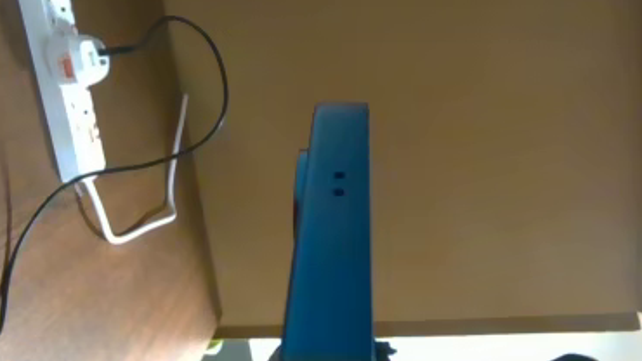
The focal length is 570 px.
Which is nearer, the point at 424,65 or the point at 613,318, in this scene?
the point at 424,65

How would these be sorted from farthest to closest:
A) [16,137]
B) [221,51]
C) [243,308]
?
[243,308]
[221,51]
[16,137]

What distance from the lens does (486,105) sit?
914mm

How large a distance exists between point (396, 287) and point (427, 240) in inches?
4.24

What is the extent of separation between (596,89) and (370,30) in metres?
0.37

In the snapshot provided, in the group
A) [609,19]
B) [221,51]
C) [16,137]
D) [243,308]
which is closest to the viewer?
[16,137]

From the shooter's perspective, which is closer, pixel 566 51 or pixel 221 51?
pixel 566 51

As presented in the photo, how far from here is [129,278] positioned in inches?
29.20

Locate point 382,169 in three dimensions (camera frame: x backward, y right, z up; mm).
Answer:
(-970, 107, 20)

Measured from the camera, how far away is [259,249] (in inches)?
41.58

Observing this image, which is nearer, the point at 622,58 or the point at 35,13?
the point at 35,13

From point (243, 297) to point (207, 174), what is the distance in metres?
0.25

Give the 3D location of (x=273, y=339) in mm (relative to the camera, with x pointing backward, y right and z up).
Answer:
(-1076, -90, -301)

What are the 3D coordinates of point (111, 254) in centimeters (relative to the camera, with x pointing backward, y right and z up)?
(-70.0, -25.6, -9.0)

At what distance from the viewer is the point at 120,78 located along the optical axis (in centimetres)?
76.7

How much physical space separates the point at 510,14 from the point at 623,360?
6.835 feet

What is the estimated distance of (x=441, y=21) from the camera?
892mm

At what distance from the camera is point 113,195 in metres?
0.72

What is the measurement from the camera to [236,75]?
3.187 ft

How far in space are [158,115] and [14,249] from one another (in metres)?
0.40

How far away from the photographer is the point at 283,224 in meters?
1.03

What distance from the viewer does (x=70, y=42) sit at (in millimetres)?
559

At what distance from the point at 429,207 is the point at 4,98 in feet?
2.19
